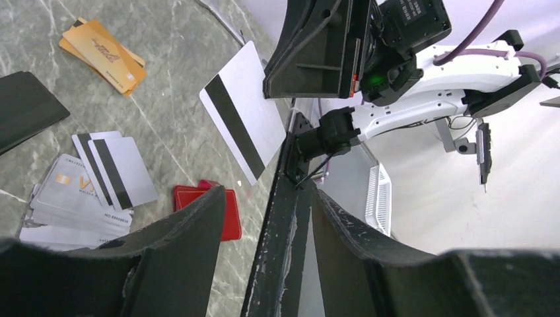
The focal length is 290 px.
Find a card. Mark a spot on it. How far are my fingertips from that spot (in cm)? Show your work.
Where the fingertips would meet: pixel (267, 193), depth ≈ 14.9 cm
Card: pixel (117, 156), depth ≈ 32.9 cm
Ahead = object depth - fingertip depth = 32.9 - 14.9 = 18.0 cm
Right of the fingertips ≈ -18.1 cm
Down from the fingertips ≈ -2.1 cm
Straight-line distance = sqrt(ahead^2 + right^2 + down^2) = sqrt(18.0^2 + (-18.1)^2 + (-2.1)^2) = 25.6 cm
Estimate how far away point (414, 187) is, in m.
1.508
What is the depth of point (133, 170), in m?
0.336
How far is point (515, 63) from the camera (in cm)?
39.1
